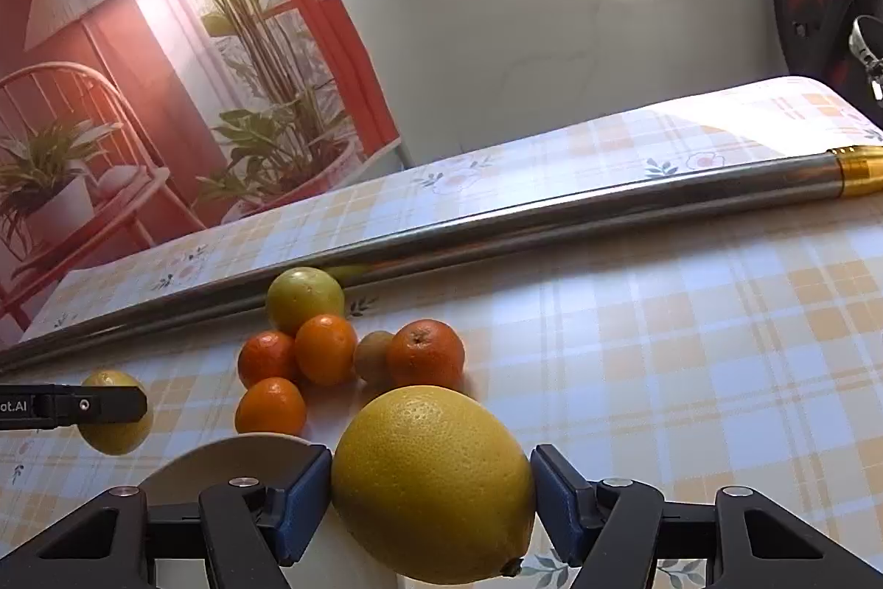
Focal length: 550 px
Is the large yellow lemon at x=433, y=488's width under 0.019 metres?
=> No.
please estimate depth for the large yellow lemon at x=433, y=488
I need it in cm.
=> 11.1
